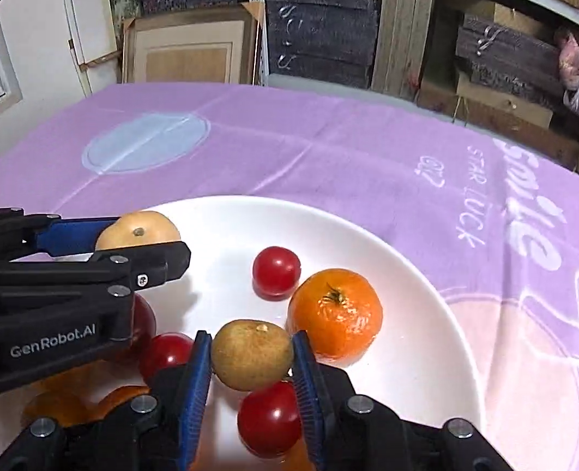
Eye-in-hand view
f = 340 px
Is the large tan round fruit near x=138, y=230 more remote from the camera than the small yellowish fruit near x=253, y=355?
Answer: Yep.
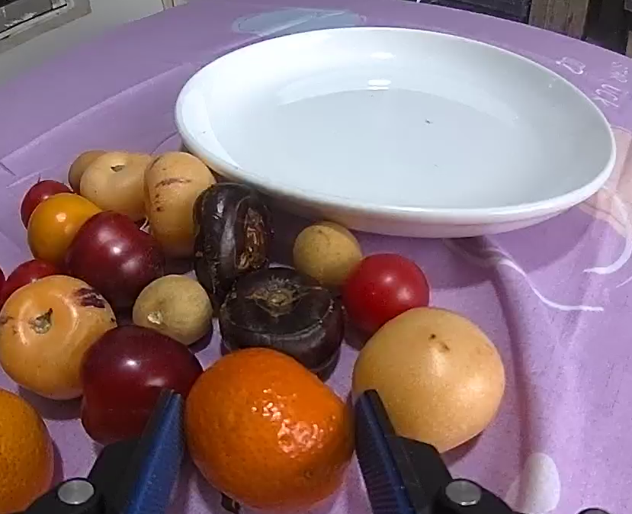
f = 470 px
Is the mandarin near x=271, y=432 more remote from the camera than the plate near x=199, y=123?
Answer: Nope.
